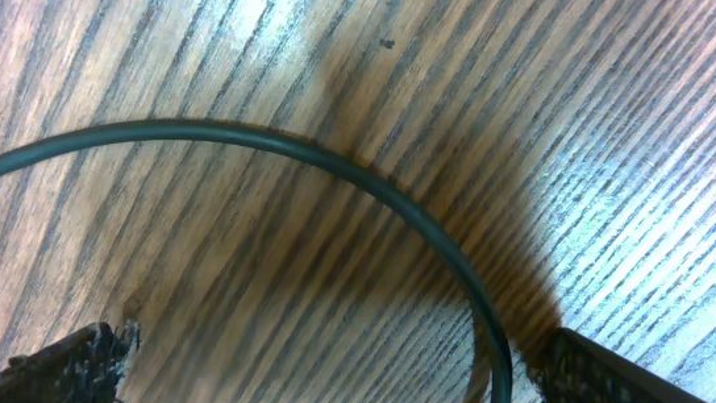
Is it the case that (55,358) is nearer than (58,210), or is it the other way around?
(55,358)

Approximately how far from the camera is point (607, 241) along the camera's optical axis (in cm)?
9.0

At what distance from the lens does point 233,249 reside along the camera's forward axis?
95mm

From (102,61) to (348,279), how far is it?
0.069 meters

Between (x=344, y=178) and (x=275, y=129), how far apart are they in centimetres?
1.7

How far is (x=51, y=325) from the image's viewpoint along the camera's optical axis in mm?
104

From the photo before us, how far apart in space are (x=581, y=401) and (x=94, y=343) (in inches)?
3.78

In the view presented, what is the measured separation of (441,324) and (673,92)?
0.065 metres

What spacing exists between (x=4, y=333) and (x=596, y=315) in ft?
0.472

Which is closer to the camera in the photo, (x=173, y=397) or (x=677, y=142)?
(x=677, y=142)

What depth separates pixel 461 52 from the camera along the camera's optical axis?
3.14 inches

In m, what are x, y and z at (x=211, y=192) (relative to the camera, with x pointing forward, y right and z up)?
(0.091, -0.032, 0.002)

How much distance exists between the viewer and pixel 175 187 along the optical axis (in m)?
0.091

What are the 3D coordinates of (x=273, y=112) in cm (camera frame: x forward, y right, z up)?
(8.5, -1.7, 1.8)

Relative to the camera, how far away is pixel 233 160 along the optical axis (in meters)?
0.088

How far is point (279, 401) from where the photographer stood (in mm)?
108

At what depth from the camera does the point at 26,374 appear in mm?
65

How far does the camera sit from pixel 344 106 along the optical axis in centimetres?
8.4

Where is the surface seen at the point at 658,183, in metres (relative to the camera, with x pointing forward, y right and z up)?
(0.086, 0.059, 0.004)

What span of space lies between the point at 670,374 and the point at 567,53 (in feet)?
0.252
